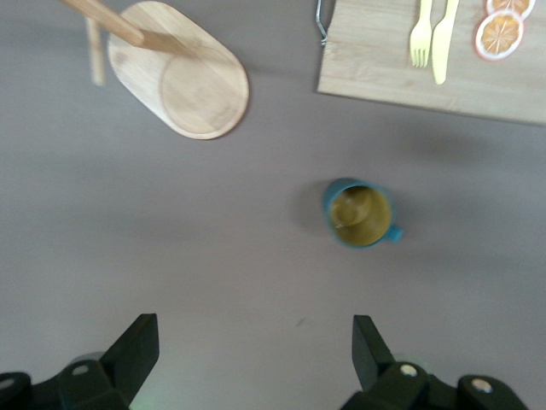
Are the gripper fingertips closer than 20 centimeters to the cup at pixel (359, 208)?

no

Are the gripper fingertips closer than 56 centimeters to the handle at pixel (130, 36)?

yes

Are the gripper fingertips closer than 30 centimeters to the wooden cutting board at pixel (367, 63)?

no

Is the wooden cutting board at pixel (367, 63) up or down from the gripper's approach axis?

up

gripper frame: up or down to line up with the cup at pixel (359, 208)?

up

